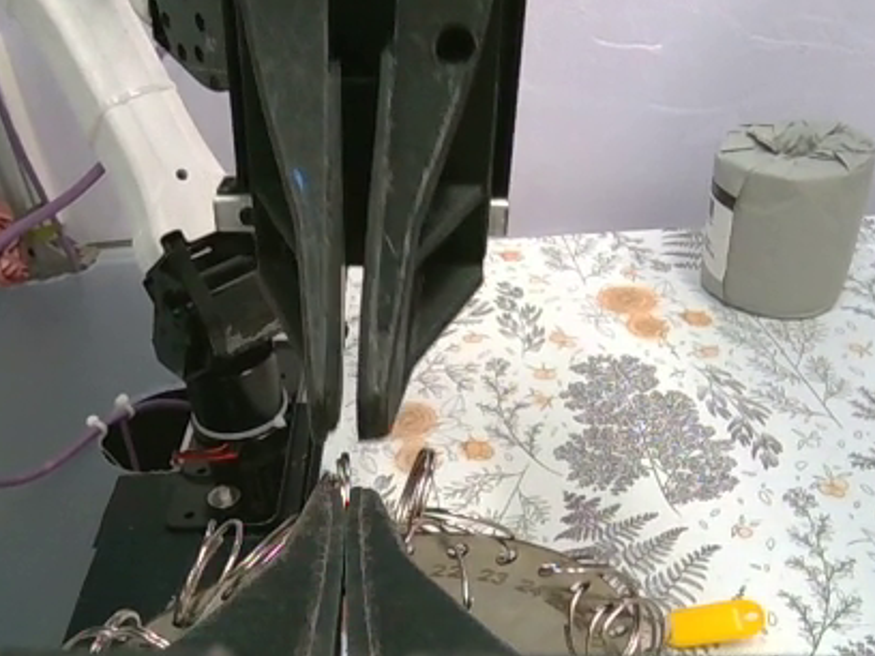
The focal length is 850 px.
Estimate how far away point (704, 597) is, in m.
0.427
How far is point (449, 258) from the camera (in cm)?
21.4
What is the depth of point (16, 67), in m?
0.742
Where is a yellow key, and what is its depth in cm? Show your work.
Location: (698, 622)
Edge pixels: (668, 631), (768, 616)
Apparent size = √((768 − 668)² + (631 − 616)²) = 101 px
Physical size ≈ 4.6 cm
Distance = focal length × physical size / apparent size = 850 × 4.6 / 101 = 38.7 cm
